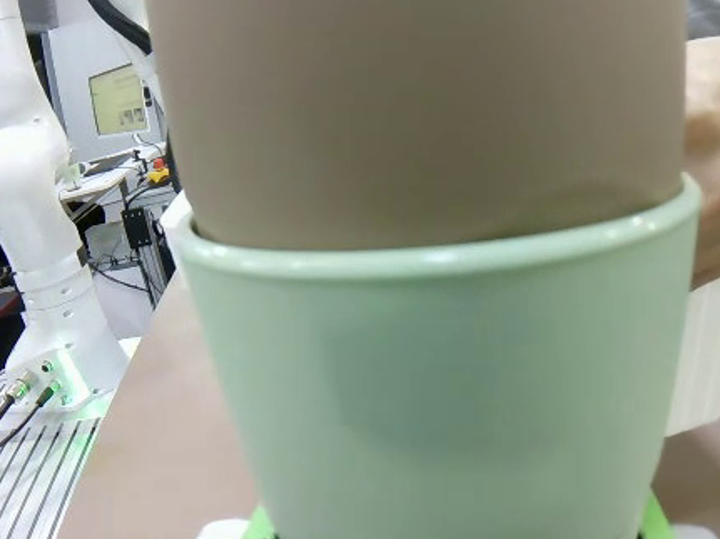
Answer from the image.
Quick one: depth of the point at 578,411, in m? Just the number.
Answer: 0.067
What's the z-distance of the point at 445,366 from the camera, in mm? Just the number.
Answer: 64
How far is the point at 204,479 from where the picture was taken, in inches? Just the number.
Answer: 15.9
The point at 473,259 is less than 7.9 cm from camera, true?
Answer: yes
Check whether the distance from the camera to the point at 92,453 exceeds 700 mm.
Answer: no
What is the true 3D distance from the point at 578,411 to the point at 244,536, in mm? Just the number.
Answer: 73
